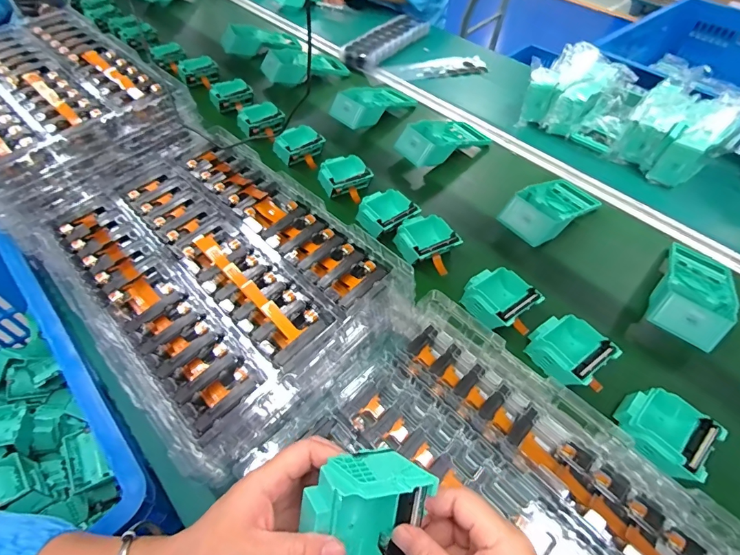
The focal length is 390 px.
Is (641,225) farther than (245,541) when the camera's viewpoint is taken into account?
Yes

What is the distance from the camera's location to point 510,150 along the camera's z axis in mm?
765

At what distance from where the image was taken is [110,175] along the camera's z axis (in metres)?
0.506

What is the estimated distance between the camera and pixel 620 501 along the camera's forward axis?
0.347 metres

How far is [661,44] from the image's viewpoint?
1310mm

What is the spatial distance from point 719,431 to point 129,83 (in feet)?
2.678

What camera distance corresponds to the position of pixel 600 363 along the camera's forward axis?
0.448 meters

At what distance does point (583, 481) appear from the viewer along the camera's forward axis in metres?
0.363

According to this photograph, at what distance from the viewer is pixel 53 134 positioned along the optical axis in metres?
0.464

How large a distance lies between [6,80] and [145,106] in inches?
8.17

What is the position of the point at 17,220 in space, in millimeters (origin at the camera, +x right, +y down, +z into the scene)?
(-415, -67, 454)

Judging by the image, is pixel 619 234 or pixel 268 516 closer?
pixel 268 516

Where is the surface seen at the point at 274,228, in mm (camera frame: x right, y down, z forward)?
(-113, -57, 454)

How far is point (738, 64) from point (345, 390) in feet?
5.442

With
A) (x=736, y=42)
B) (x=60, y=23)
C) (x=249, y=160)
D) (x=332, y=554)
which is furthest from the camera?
(x=736, y=42)

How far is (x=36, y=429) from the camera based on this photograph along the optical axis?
543mm

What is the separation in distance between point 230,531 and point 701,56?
1820 millimetres

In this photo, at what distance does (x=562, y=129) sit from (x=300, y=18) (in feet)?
2.807

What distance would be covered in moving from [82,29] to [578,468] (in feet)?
3.042

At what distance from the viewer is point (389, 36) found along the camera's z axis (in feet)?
3.224

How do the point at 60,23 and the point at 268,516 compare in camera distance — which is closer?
the point at 268,516

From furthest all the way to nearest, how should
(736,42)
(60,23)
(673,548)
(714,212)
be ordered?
(736,42), (714,212), (60,23), (673,548)

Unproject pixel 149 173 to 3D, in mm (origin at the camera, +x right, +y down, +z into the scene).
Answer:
(-306, -144, 535)
